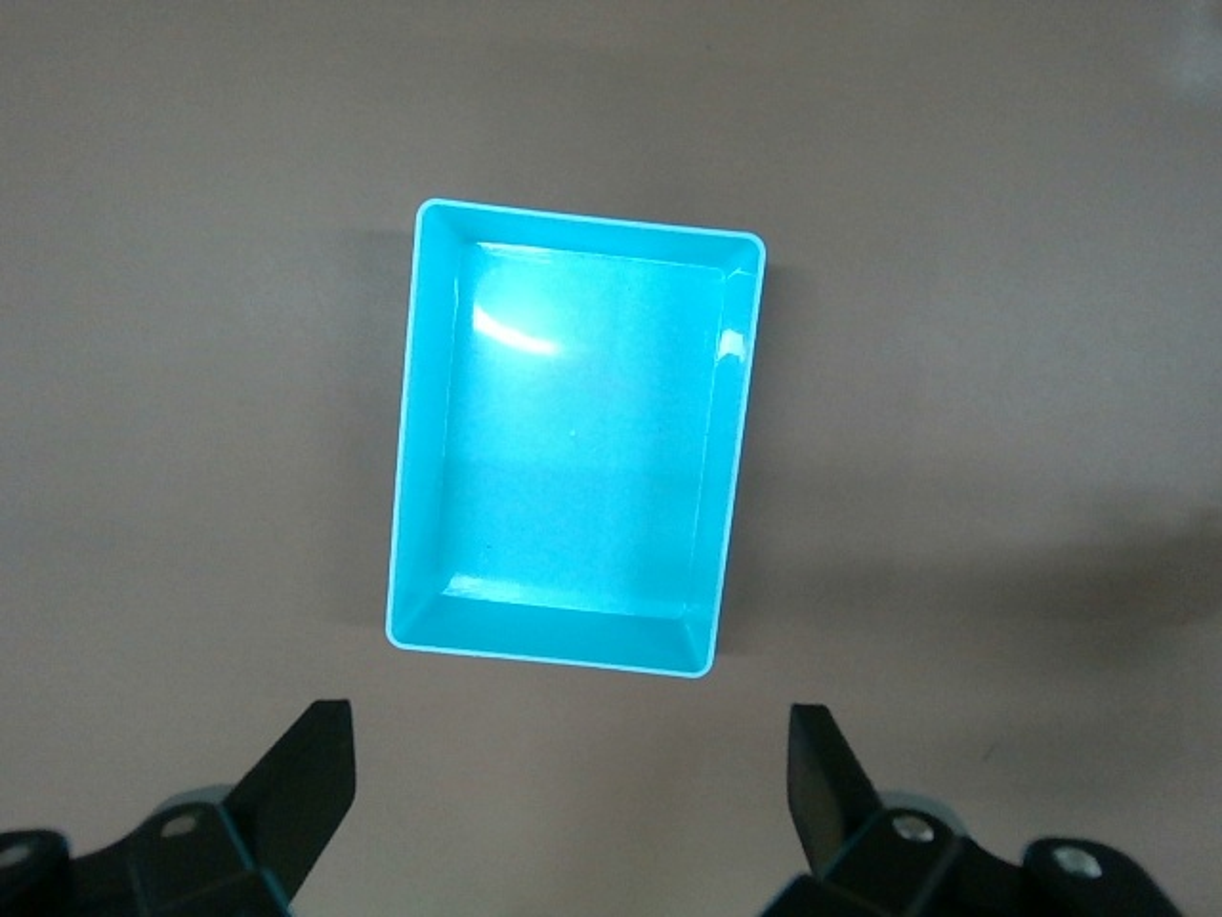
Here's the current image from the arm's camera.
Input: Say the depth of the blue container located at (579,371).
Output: 61.6 cm
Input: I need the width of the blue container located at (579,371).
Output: 24.5 cm
